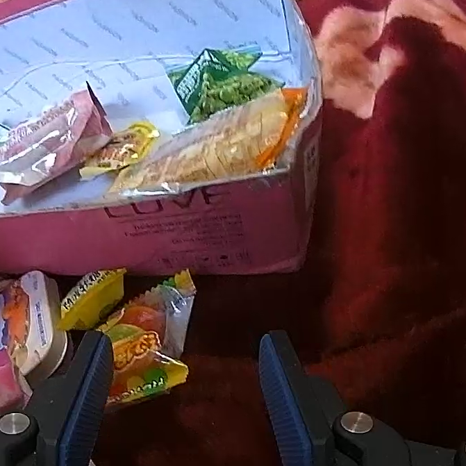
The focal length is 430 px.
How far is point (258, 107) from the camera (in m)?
0.154
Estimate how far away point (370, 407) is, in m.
0.106
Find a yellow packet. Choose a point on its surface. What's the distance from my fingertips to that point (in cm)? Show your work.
Where the fingertips would meet: pixel (192, 350), depth ≈ 12.9 cm
Yellow packet: pixel (96, 293), depth ≈ 15.5 cm
Ahead = object depth - fingertip depth = 15.5 - 12.9 = 2.6 cm
Right of the fingertips ≈ -3.5 cm
Down from the fingertips ≈ -1.4 cm
Straight-line distance = √(ahead² + right² + down²) = √(2.6² + (-3.5)² + (-1.4)²) = 4.6 cm
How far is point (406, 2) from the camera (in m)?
0.203
